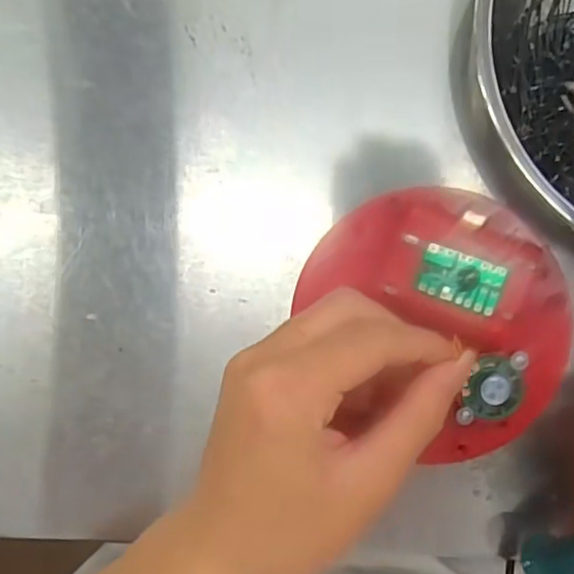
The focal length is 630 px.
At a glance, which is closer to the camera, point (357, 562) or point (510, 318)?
point (510, 318)

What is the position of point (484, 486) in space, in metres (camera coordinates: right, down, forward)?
(0.112, 0.113, 0.353)

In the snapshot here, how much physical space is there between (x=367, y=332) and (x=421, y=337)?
0.02 meters

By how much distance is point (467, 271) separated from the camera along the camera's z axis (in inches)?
10.45

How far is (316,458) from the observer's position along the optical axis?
8.60 inches

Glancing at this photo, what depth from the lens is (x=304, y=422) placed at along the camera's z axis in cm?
21.4

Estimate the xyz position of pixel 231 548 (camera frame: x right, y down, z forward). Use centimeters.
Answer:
(-2.0, 9.3, 22.6)

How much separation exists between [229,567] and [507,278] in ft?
0.52

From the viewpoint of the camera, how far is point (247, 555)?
0.23 m

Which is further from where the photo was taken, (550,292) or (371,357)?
(550,292)

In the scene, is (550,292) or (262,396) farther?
(550,292)

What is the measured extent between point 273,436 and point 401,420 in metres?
0.05

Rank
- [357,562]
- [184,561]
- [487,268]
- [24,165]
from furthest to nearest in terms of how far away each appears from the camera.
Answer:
[357,562]
[24,165]
[487,268]
[184,561]

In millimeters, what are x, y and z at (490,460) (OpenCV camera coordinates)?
(116, 99, 354)

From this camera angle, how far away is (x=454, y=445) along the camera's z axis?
28.9 centimetres

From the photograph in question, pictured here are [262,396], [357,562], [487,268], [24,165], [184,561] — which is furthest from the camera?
[357,562]

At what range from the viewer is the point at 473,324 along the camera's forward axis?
26.5 cm

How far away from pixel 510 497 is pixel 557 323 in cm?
12.1

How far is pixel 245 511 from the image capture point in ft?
0.73

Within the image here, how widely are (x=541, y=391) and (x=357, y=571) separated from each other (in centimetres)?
15.8

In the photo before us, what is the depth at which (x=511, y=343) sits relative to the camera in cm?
28.5

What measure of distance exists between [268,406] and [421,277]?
9.5 cm

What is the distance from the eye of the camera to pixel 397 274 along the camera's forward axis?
0.27m
